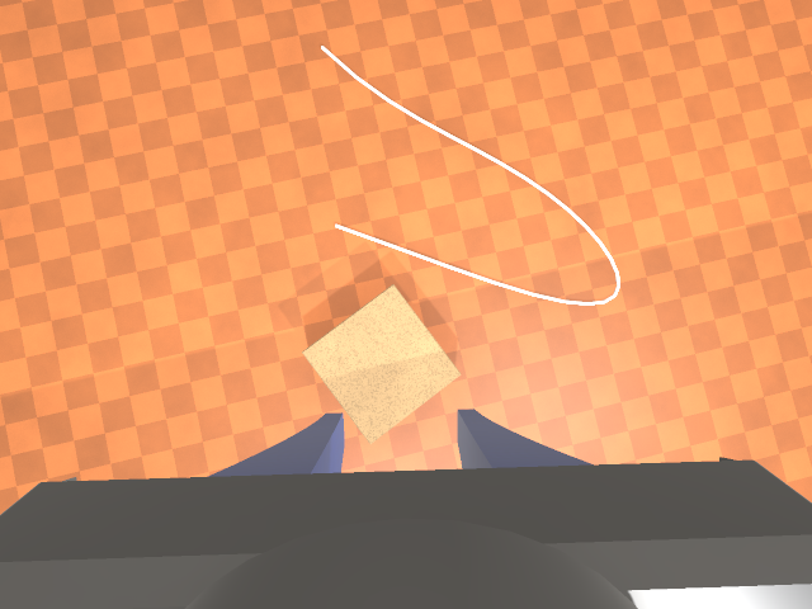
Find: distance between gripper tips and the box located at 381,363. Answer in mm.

233 millimeters

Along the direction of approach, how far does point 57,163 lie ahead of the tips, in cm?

30.2 centimeters

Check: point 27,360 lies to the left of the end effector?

yep

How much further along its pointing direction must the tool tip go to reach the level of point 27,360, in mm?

253 millimeters

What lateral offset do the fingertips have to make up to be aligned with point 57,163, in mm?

left 286 millimeters

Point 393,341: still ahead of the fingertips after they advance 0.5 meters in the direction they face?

nope

